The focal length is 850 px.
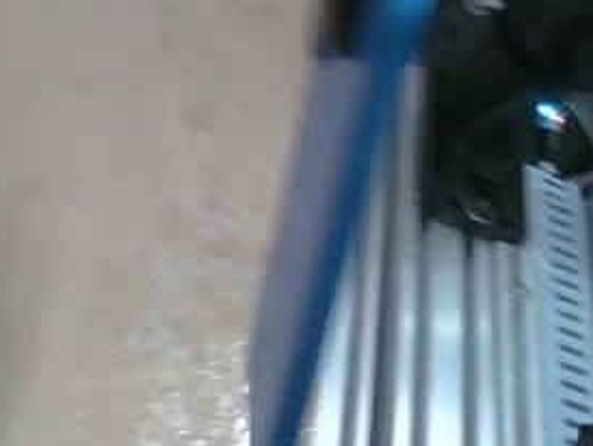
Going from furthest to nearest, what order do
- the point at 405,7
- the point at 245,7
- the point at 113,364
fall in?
the point at 245,7, the point at 113,364, the point at 405,7

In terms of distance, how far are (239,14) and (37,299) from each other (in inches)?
9.16

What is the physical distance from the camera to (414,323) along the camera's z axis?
462 mm

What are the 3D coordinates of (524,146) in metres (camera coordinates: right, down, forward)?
(0.144, -0.049, 0.555)

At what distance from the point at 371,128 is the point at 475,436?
0.316 m

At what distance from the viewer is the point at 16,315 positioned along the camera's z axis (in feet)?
1.179

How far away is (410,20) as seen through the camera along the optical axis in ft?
0.517

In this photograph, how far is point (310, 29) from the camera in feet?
1.759

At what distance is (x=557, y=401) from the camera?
47.9cm

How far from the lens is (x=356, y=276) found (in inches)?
18.13

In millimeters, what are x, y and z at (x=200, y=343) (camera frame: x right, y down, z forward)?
(-45, 56, 395)

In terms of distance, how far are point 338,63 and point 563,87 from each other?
34.1cm

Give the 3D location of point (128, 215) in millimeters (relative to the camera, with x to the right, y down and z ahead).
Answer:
(-82, -4, 410)

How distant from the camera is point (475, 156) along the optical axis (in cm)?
53.0

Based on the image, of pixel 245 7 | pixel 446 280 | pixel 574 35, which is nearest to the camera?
pixel 574 35

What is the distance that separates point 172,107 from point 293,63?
95 mm

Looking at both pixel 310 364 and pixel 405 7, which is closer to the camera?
pixel 405 7

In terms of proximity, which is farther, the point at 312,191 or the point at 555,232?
the point at 555,232

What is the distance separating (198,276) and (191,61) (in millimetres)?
135

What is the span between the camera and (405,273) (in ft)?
1.564

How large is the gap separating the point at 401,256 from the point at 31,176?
208 mm

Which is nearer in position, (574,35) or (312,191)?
(312,191)

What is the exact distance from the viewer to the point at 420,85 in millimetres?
555
